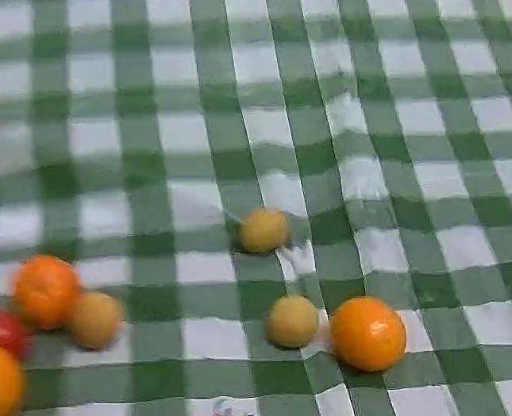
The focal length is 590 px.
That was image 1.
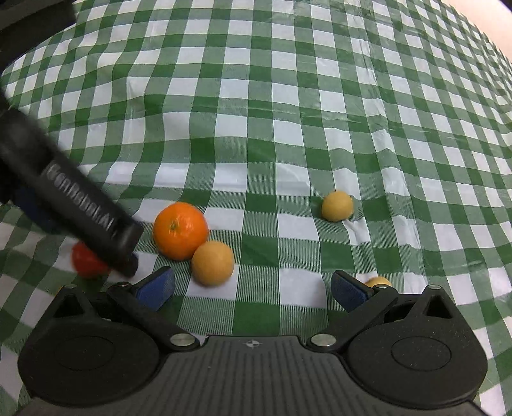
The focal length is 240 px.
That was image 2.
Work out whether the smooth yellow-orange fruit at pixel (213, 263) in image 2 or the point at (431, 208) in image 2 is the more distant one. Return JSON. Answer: {"estimate": "point at (431, 208) in image 2"}
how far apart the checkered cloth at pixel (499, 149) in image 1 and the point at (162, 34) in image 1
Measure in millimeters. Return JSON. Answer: {"estimate_mm": 260}
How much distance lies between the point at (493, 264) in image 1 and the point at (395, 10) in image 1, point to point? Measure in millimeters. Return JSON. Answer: {"estimate_mm": 232}
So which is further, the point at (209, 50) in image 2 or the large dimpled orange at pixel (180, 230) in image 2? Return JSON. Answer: {"estimate": "point at (209, 50) in image 2"}
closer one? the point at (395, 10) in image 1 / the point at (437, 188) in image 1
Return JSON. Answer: {"estimate": "point at (437, 188) in image 1"}
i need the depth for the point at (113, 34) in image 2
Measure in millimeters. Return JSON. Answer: {"estimate_mm": 235}
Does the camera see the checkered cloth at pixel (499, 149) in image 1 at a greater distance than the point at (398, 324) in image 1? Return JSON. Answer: {"estimate": true}
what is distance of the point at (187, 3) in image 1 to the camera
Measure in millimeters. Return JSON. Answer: {"estimate_mm": 448}
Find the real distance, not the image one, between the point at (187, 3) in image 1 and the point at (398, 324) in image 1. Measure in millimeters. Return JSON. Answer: {"estimate_mm": 302}
